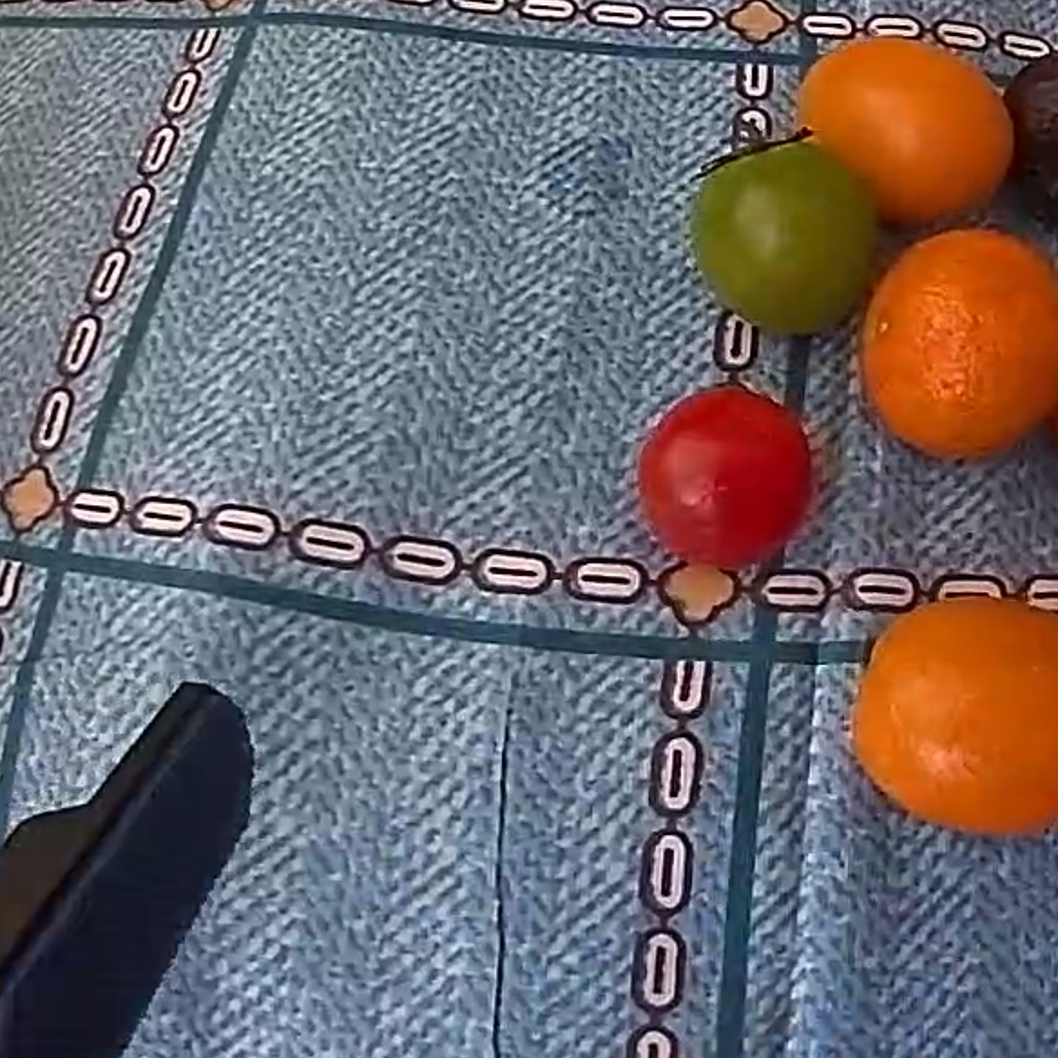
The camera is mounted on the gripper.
Query: Taking the top-left corner as the origin, which would have the minimum y pixel coordinate, the green tomato at (785, 232) or the orange at (986, 721)? Return JSON.
Result: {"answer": "the green tomato"}
Query: Gust hitting the green tomato at (785, 232) on its centre-facing side: would it move right or left in the photo? Return JSON.
Result: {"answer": "right"}
Query: Going to the orange at (986, 721) after the red tomato at (723, 468), would the gripper head left or right? Return JSON.
Result: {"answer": "right"}
Query: From the camera's view, can you rule out the orange at (986, 721) being to the left of the red tomato at (723, 468)? Return JSON.
Result: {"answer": "yes"}
Query: If you rotated this photo by 180 degrees, would the orange at (986, 721) be the higher of the two, compared with the red tomato at (723, 468)? Return JSON.
Result: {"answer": "yes"}
